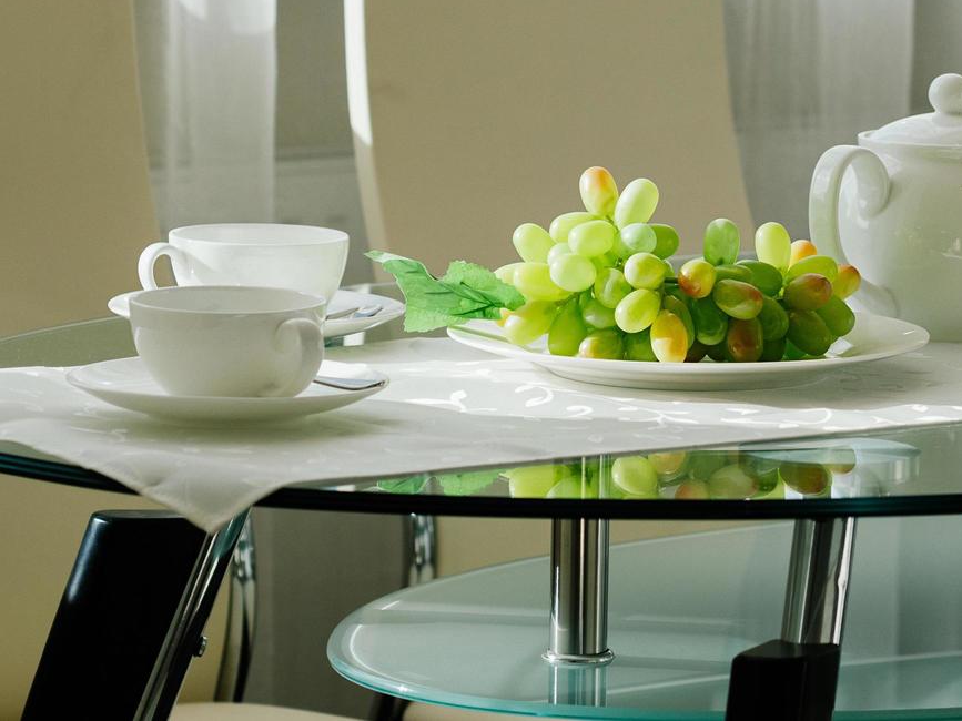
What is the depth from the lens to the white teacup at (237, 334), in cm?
256.7
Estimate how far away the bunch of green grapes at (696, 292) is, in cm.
270.8
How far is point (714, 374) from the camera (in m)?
2.702
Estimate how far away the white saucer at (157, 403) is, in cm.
257.3
